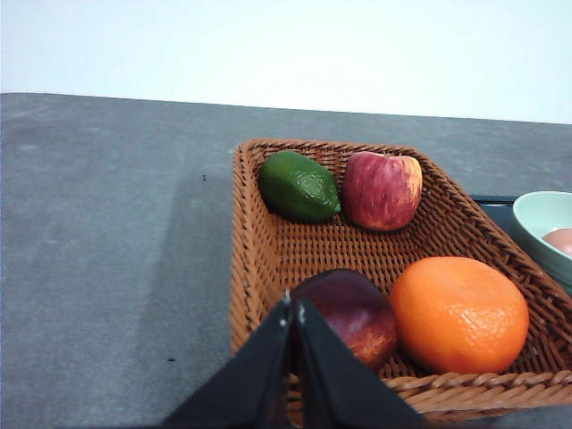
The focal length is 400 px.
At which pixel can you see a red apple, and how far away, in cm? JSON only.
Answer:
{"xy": [382, 189], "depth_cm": 33.9}

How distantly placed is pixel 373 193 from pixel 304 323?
0.810ft

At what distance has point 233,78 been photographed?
680 mm

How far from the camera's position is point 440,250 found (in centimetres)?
33.8

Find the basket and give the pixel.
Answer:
(269, 259)

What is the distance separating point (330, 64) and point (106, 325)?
565mm

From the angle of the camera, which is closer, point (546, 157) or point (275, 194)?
point (275, 194)

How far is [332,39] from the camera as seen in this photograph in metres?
0.670

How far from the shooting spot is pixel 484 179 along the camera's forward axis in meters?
0.543

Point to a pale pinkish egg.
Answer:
[562,239]

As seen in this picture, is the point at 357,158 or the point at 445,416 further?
the point at 357,158

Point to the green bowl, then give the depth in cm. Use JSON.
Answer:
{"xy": [547, 219], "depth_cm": 37.7}

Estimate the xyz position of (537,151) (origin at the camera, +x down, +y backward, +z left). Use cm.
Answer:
(-10.1, -65.8, -38.7)

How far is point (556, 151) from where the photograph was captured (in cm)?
66.8

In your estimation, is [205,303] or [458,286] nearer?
[458,286]

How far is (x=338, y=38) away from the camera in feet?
2.202

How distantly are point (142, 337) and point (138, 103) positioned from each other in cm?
50.2

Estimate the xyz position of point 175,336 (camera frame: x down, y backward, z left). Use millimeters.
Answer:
(80, -266, 80)

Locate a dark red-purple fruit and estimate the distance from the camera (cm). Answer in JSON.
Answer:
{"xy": [350, 315], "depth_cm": 20.5}

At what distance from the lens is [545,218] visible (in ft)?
1.233

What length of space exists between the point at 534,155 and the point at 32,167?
0.687 m

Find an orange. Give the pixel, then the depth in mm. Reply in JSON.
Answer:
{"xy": [458, 313], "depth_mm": 215}

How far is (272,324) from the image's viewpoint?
10.7cm
